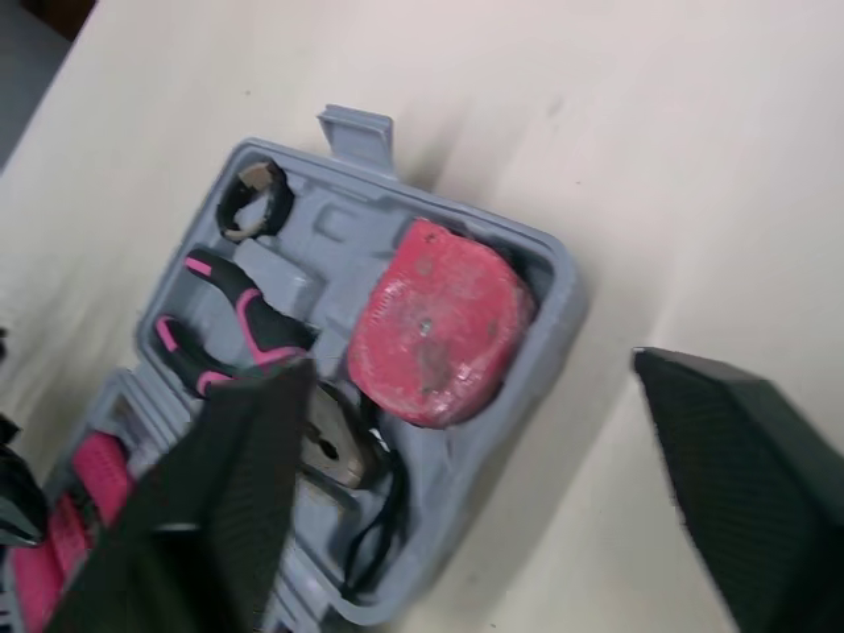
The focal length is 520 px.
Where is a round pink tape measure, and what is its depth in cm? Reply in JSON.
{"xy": [434, 323], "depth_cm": 15.3}
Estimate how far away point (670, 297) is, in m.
0.14
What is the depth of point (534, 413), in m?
0.15
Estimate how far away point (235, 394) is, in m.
0.08
